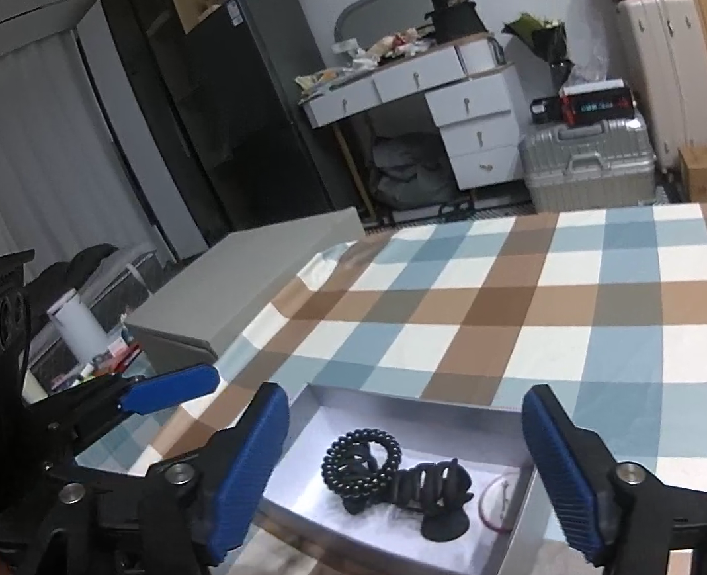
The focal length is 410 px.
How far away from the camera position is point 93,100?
8.372 ft

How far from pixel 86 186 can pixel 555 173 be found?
10.886 feet

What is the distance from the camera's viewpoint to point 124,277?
5.212 ft

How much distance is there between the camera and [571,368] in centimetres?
27.6

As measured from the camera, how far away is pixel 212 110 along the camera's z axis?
6.954 ft

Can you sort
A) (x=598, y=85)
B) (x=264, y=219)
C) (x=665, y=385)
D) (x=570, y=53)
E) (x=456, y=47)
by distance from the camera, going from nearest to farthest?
(x=665, y=385), (x=598, y=85), (x=456, y=47), (x=570, y=53), (x=264, y=219)

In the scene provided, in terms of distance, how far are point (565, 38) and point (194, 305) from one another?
1746 mm

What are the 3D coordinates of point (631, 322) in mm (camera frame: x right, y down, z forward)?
(228, 30, 280)

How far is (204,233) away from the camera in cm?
291.7

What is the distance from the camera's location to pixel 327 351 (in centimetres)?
44.8

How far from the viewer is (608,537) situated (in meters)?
0.054

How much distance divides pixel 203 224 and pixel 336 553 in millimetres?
2923

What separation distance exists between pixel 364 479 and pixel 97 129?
11.781 feet

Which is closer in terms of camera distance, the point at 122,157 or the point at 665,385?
the point at 665,385

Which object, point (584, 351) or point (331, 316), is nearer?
point (584, 351)

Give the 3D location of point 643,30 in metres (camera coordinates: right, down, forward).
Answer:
(0.959, -0.897, 0.922)

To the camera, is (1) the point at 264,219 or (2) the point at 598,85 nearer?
(2) the point at 598,85

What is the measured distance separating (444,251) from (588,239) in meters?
0.192

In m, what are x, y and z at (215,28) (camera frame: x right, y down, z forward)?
(-0.778, -1.345, 1.758)

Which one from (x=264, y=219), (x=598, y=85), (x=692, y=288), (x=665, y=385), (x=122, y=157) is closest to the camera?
(x=665, y=385)

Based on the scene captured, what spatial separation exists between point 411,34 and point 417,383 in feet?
5.780

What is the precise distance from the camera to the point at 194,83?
2120 millimetres

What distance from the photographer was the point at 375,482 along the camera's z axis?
0.704 ft
